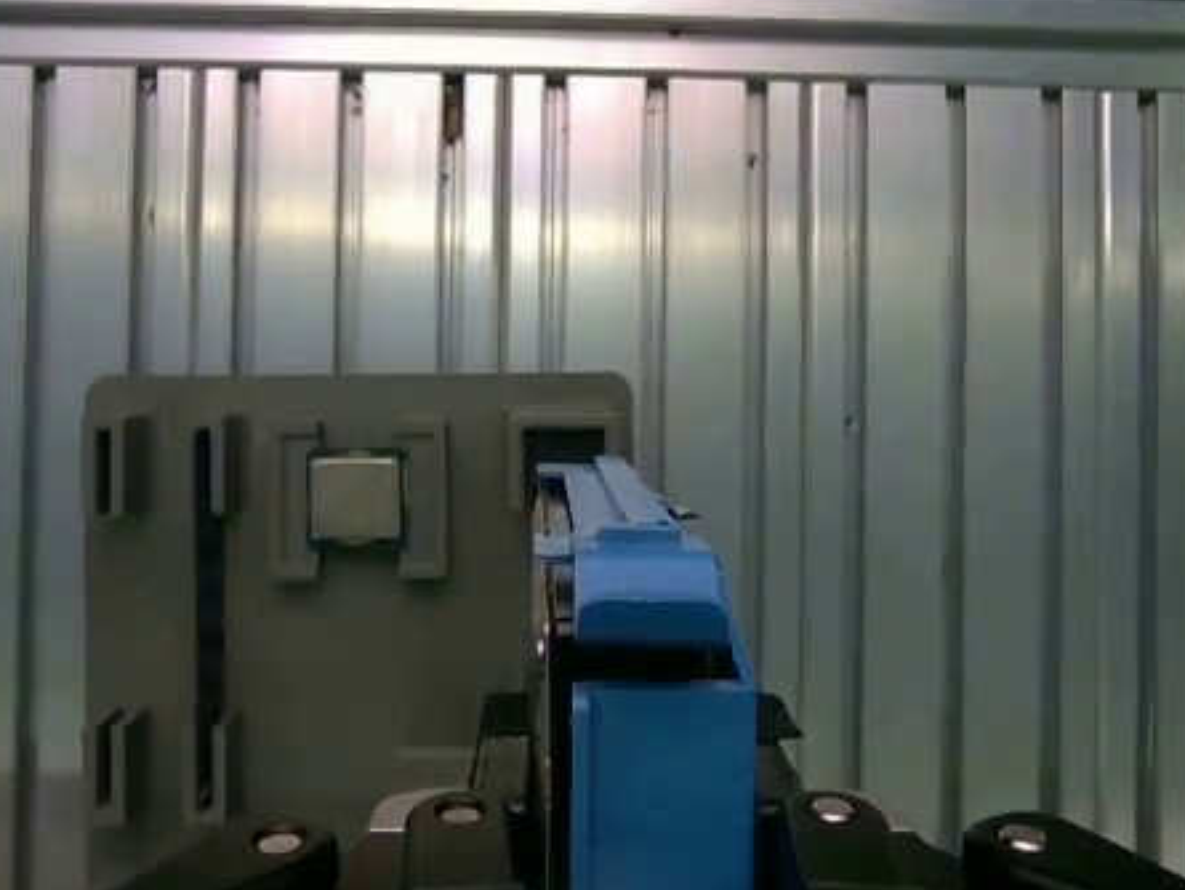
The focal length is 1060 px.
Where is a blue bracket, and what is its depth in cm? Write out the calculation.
Location: (664, 747)
Endpoints: (574, 700), (752, 683)
Size in the image = √((752 − 574)² + (700 − 683)²) = 179 px
True size ≈ 2.1 cm
Distance = focal length × true size ÷ size in the image = 1060 × 2.1 ÷ 179 = 12.4 cm
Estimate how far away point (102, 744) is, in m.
0.375
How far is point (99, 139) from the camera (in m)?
0.410
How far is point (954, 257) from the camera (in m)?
0.421
